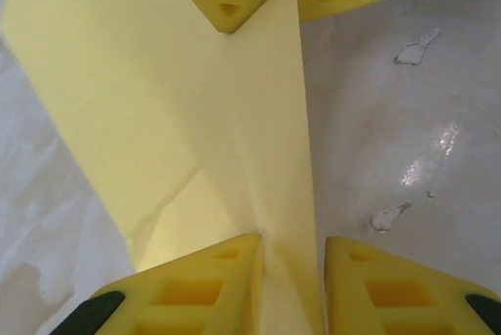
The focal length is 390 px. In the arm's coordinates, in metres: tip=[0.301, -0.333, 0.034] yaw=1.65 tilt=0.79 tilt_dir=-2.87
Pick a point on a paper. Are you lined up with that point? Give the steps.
Paper: at (178, 116)
Spot straight below the gripper: (296, 255)
Error right in the picture ≈ -0.038 m
Error up in the picture ≈ 0.040 m
Picture right, in the arm's axes = (cos(yaw), sin(yaw)) = (cos(1.65), sin(1.65)) = (-0.079, 0.997)
Picture up, in the arm's axes = (-sin(yaw), cos(yaw)) = (-0.997, -0.079)
Move = error right · picture right + error up · picture up = -0.038 · (-0.079, 0.997) + 0.040 · (-0.997, -0.079) = (-0.037, -0.041) m
New position = tip + move = (0.301, -0.333) + (-0.037, -0.041) = (0.264, -0.374) m
Length of the move = √((-0.037)² + (-0.041)²) = 0.055 m
Lined up (within 0.02 m)? 0.055 ≥ 0.02, so no
